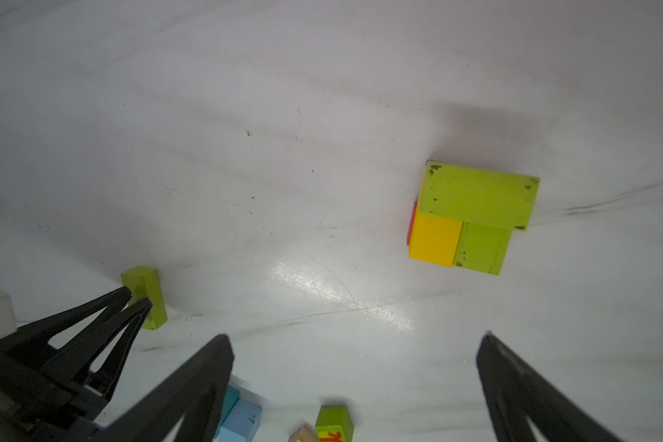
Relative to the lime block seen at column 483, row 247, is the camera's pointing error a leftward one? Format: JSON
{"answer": "yes"}
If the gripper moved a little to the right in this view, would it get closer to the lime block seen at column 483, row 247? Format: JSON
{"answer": "yes"}
